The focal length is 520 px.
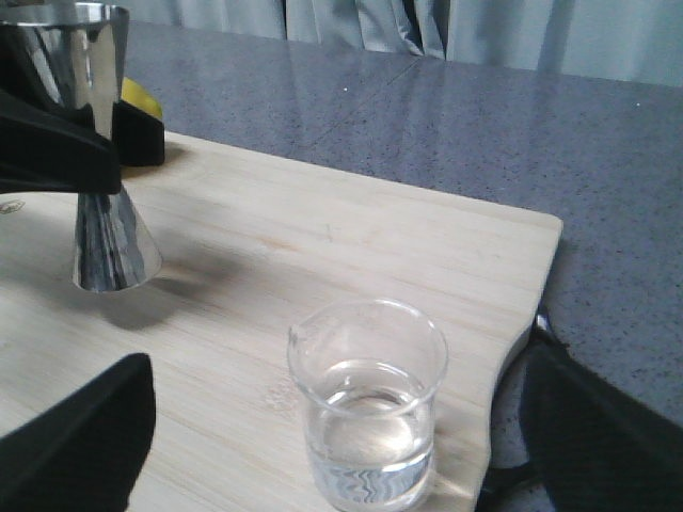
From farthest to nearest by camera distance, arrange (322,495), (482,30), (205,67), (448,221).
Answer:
(205,67) → (482,30) → (448,221) → (322,495)

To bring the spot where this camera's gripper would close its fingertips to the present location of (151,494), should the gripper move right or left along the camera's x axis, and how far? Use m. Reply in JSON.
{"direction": "left", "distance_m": 0.037}

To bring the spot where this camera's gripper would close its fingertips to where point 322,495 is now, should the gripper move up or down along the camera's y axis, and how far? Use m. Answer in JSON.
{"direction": "down", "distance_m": 0.056}

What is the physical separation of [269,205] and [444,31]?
0.39 m

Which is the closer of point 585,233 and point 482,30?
point 585,233

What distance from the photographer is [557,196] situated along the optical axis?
37.7 cm

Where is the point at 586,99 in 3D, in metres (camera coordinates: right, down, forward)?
(0.238, -0.143, 0.520)

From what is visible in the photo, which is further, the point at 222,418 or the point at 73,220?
the point at 73,220

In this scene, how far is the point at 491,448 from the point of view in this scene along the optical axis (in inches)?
8.38

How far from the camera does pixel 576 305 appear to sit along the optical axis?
0.28m

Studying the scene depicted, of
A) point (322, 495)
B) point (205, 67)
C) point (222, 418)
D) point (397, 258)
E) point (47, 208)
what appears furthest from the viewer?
point (205, 67)

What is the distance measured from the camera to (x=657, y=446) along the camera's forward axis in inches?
2.92

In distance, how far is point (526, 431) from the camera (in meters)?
0.10

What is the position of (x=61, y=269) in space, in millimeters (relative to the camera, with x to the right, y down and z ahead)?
(-159, 14, 296)

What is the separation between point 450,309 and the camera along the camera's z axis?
0.26 metres

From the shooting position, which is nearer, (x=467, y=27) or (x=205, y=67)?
(x=467, y=27)

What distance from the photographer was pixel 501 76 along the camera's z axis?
1.916ft

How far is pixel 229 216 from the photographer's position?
336 millimetres

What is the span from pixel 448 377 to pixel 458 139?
0.28m

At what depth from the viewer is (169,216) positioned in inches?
13.30

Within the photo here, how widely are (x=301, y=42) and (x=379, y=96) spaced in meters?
0.23

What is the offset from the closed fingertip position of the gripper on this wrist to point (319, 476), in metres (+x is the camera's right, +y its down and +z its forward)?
(-0.010, 0.052, 0.072)

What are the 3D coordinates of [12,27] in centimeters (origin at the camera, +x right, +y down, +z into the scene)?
(-11.3, -7.4, 17.8)

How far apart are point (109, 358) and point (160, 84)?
438 mm

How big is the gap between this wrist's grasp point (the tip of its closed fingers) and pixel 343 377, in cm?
11.1

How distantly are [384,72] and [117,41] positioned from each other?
44.9 centimetres

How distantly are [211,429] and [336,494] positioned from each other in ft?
0.18
